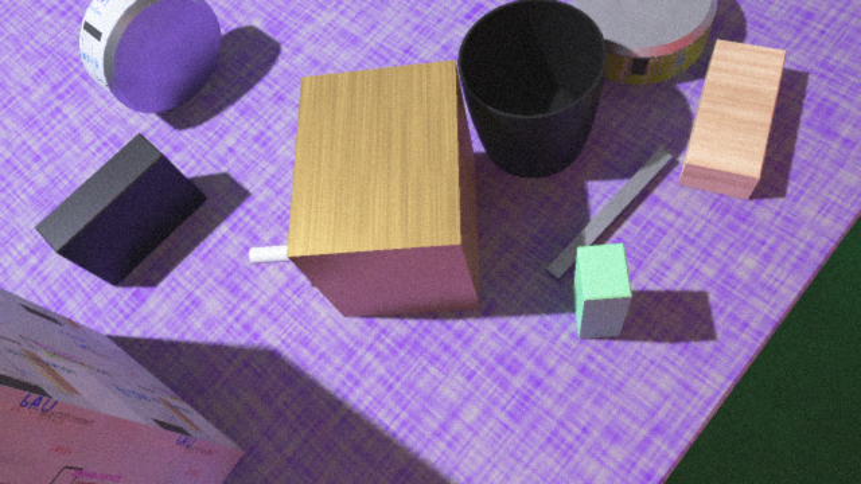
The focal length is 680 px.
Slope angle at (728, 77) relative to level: 0°
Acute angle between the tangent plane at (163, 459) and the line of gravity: 0°
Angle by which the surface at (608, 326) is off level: 90°
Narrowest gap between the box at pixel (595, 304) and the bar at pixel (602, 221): 1 cm
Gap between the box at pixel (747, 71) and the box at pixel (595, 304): 8 cm
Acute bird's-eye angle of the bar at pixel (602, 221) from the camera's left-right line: 45°
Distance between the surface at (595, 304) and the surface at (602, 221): 8 cm
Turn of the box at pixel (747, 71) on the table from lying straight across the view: 70°
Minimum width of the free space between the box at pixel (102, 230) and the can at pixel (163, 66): 4 cm
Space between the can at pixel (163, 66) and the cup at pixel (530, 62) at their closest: 18 cm
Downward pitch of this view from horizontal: 65°
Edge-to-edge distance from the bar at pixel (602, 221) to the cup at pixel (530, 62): 3 cm
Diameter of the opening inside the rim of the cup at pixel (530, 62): 7 cm
